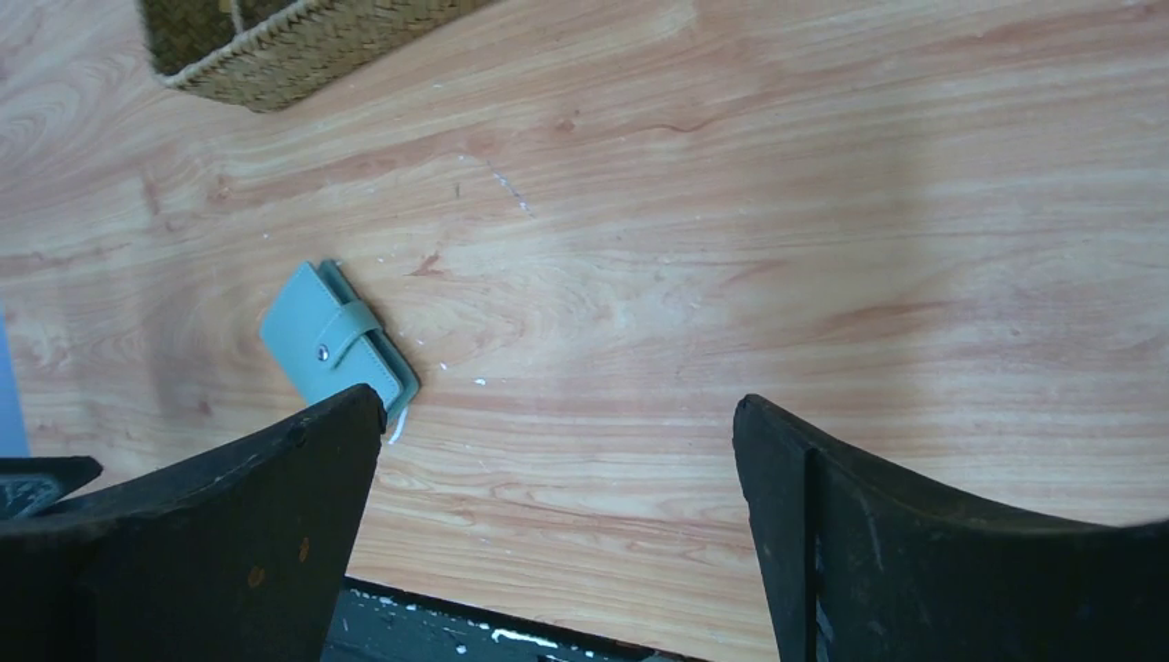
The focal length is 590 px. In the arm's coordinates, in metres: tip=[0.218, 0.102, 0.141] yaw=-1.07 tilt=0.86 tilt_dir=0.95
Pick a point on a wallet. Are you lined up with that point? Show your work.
Wallet: pixel (334, 352)
Going straight down, the gripper lands at: (701, 333)
Gap right in the image: about -0.210 m
Gap up in the image: about -0.019 m
Image right, in the arm's axes = (cos(yaw), sin(yaw)) = (cos(-1.07), sin(-1.07)) = (0.480, -0.877)
Image up, in the arm's axes = (-sin(yaw), cos(yaw)) = (0.877, 0.480)
Move = gap right * image right + gap up * image up = -0.210 * (0.480, -0.877) + (-0.019) * (0.877, 0.480) = (-0.117, 0.175) m
New position = tip + move = (0.218, 0.102) + (-0.117, 0.175) = (0.101, 0.277) m
Distance to move = sqrt((-0.117)^2 + 0.175^2) = 0.211 m
Lined up (within 0.02 m)? 0.211 >= 0.02, so no
